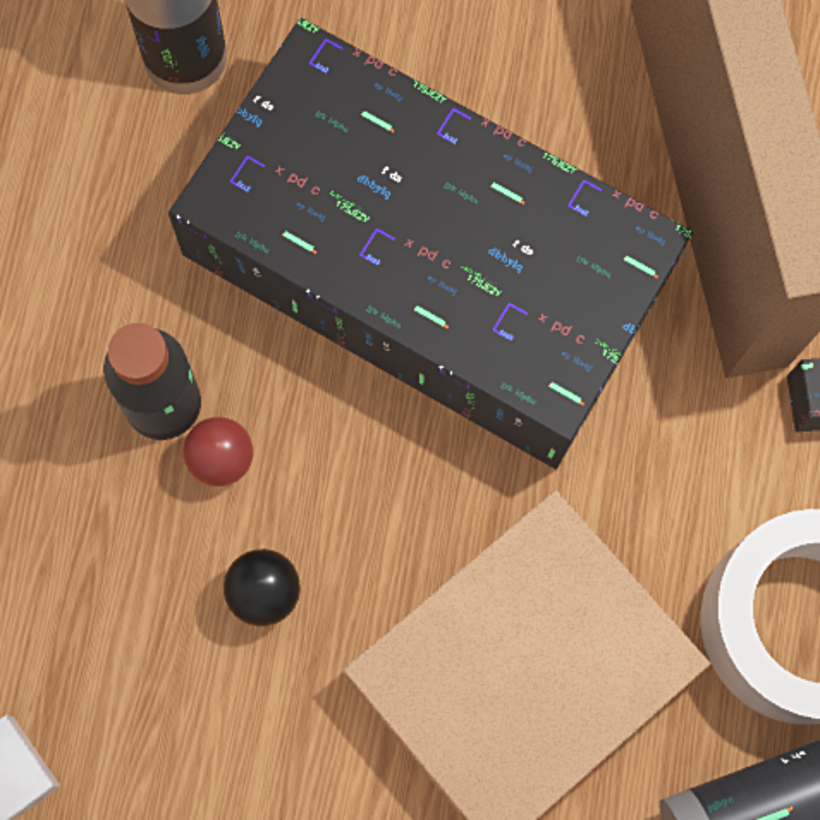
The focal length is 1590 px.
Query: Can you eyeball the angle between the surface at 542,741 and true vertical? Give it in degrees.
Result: 90
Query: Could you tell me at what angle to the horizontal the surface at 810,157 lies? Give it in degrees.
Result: 0
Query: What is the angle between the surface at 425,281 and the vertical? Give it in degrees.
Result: 90
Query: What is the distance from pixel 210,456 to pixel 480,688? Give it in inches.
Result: 8
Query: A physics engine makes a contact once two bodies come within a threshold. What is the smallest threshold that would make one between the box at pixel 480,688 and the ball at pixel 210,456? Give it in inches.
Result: 5
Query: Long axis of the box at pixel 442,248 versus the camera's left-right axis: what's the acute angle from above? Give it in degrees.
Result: 31
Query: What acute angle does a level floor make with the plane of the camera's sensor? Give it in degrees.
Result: 15
